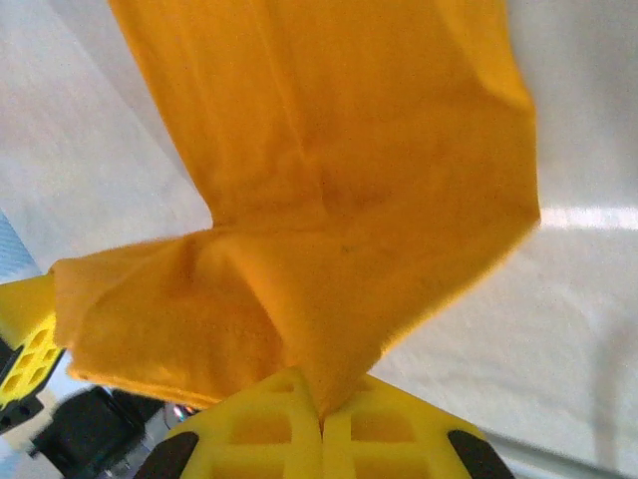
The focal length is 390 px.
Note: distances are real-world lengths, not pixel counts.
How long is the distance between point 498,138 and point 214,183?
0.593 feet

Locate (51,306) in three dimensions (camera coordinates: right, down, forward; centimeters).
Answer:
(-12.9, 3.2, 19.1)

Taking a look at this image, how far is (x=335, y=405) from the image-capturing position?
0.232 feet

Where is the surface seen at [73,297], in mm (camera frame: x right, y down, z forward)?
(-110, 26, 177)

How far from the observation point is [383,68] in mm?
167

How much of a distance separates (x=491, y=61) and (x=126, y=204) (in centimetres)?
32.7

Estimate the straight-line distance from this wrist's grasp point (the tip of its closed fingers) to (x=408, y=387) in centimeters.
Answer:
21.1

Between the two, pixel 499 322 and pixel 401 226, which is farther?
pixel 499 322

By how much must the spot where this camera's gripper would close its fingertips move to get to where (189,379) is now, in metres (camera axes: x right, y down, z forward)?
(-0.048, 0.016, 0.051)

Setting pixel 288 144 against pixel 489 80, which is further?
pixel 288 144

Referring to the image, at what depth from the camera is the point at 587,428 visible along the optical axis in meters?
0.214

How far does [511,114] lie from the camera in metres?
0.151

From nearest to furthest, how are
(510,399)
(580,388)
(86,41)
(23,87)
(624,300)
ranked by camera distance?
1. (624,300)
2. (580,388)
3. (510,399)
4. (86,41)
5. (23,87)

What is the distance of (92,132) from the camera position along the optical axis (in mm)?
333

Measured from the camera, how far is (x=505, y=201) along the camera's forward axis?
16.7cm

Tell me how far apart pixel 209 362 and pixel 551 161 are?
156 millimetres

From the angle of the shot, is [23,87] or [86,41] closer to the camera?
[86,41]

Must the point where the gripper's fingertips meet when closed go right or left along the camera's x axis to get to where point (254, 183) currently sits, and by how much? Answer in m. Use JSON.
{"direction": "left", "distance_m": 0.039}

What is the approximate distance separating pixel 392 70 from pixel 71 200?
1.299ft

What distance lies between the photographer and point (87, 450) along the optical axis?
40.5 cm

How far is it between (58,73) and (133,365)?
0.935 ft

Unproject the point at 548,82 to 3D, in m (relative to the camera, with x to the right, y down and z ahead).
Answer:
(0.088, -0.059, 0.145)

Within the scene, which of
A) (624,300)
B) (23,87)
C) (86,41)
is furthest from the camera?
(23,87)

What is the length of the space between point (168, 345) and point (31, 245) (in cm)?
57.5

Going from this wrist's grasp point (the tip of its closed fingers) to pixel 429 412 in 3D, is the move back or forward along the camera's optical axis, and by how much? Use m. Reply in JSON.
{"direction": "back", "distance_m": 0.025}

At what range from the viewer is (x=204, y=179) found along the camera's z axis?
273 millimetres

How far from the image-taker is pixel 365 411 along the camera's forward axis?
69 mm
